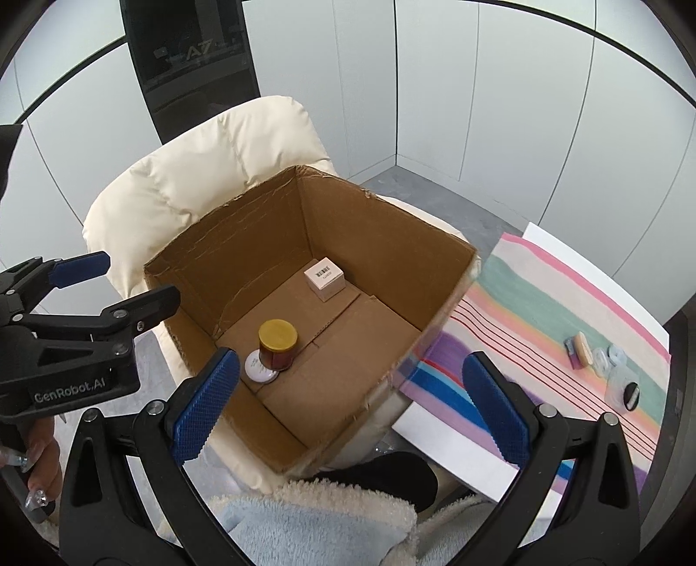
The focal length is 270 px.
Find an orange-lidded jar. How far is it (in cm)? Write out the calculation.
Location: (276, 333)
Edge pixels: (259, 345), (296, 345)
Span in pixels = 296 - 259 = 37 px
Real span: about 5.1 cm
Depth = focal length * real span / span in pixels = 270 * 5.1 / 37 = 37.2 cm
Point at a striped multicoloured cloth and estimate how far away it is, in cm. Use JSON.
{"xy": [527, 301], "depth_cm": 39.9}
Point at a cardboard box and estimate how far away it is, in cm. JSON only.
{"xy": [238, 268], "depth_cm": 41.3}
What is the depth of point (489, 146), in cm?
98.5
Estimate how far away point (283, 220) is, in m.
0.431
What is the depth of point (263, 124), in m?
0.446
